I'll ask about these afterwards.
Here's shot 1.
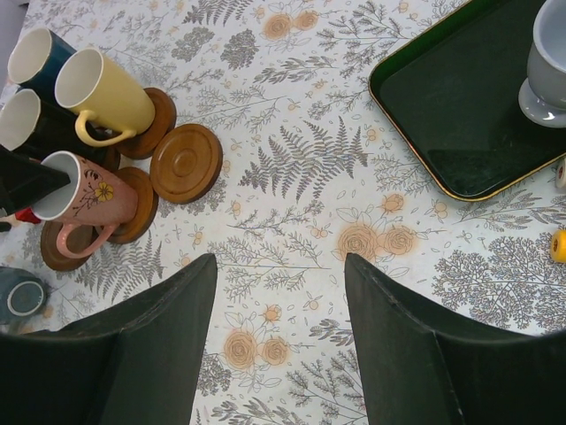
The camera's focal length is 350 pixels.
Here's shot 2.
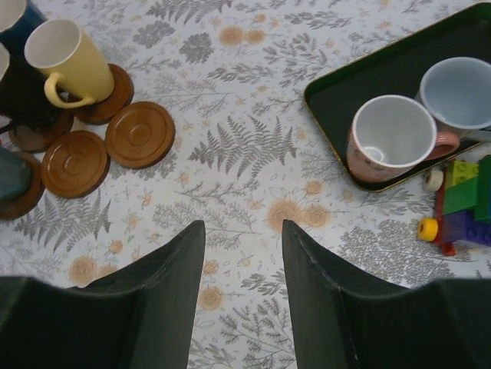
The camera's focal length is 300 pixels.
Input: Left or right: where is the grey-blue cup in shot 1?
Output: right
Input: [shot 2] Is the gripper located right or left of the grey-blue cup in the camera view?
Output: left
